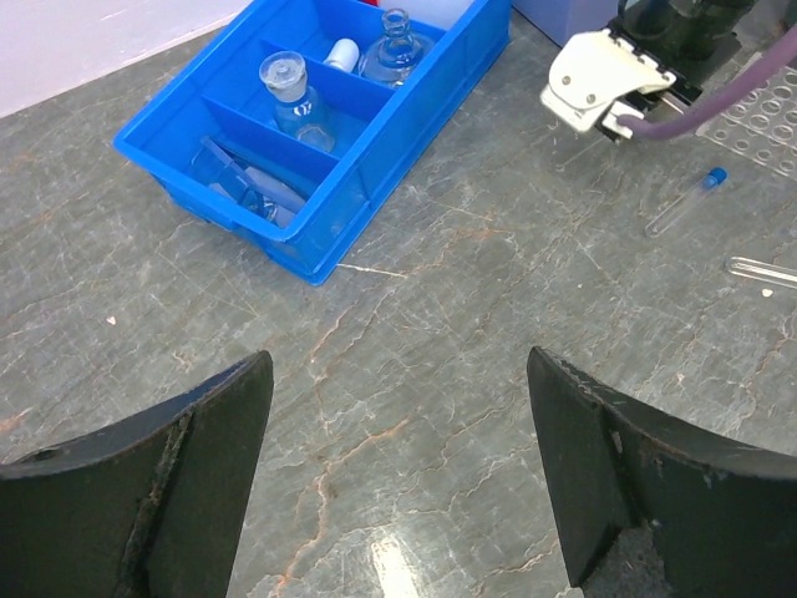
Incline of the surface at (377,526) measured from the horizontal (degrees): 0
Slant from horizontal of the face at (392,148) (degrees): 87
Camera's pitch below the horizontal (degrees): 64
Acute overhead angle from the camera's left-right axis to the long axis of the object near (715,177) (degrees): 36
